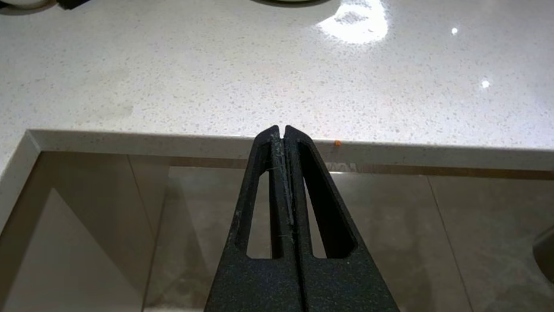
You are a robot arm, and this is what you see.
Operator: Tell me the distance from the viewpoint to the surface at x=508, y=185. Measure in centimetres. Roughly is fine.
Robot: Roughly 155 centimetres.
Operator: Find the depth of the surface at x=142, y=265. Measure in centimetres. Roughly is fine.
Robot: Roughly 99 centimetres.
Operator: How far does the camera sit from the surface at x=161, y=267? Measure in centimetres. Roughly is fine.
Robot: Roughly 120 centimetres.
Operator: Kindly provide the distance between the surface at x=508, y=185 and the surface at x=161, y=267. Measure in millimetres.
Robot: Roughly 1320 millimetres.
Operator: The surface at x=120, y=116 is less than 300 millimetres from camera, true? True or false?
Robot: False.
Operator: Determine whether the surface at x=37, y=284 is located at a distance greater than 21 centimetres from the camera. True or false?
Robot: True.
